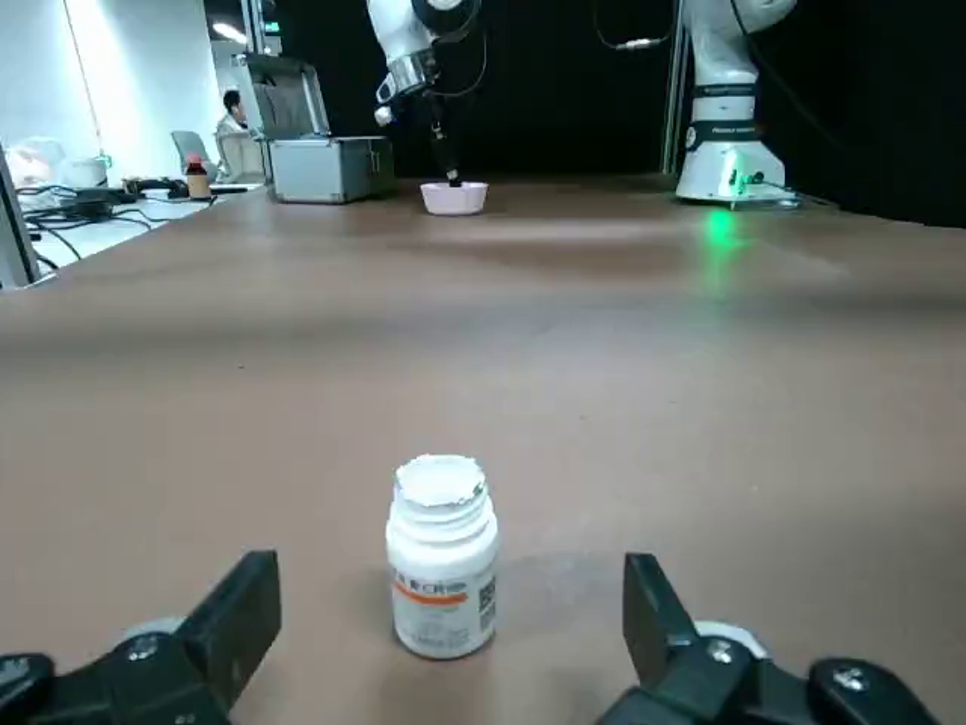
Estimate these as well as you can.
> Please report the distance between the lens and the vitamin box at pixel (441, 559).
approx. 16cm
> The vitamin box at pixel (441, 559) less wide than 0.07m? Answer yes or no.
yes
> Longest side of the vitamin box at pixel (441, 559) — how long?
approx. 6cm
